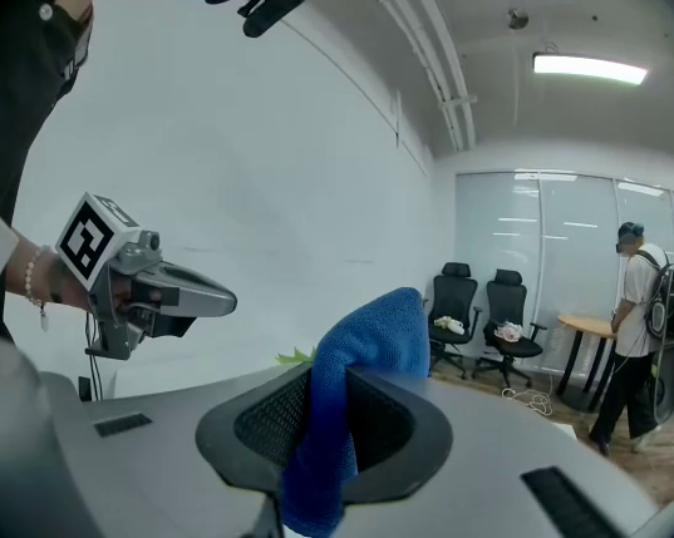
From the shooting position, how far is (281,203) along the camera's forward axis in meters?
0.672

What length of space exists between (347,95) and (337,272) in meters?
1.026

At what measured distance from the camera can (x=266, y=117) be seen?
571 millimetres

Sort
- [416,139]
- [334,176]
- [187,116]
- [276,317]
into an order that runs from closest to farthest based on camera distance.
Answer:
[187,116]
[276,317]
[334,176]
[416,139]

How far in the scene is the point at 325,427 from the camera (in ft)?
0.259

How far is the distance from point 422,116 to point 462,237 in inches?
64.68

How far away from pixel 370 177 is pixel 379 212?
0.779ft

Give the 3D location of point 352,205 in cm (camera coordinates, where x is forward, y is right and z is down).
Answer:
(99.1, 8.1, -34.4)

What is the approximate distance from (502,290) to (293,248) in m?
2.276

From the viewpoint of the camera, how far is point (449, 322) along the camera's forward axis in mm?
1857

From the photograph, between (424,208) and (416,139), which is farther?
(424,208)

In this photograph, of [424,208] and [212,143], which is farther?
[424,208]

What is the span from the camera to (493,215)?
6.318 ft

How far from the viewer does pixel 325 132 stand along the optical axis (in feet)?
2.614

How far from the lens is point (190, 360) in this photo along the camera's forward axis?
17.83 inches

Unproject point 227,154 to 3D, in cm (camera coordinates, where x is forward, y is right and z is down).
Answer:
(49.9, -34.4, -36.2)

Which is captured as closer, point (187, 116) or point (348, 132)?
point (187, 116)

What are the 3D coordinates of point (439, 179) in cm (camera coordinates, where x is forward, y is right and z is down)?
(227.7, 140.1, -120.8)

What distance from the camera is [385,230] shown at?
4.296 feet

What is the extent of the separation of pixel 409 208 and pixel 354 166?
87.4 centimetres

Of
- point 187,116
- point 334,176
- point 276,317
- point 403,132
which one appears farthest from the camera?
point 403,132

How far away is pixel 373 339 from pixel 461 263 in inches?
98.72

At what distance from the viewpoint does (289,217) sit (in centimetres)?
70.5
